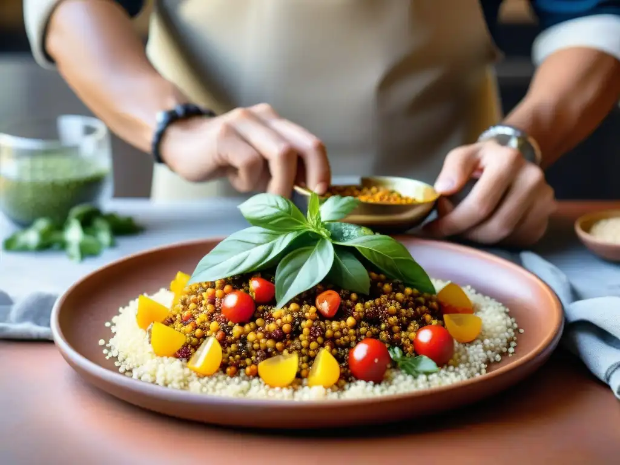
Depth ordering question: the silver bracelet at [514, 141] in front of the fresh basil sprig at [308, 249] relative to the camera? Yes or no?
No
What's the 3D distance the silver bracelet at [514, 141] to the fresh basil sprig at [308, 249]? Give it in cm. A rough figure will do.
About 31 centimeters.
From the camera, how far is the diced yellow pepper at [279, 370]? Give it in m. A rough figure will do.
That's 0.62 meters.
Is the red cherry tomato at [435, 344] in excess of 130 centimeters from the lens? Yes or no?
No
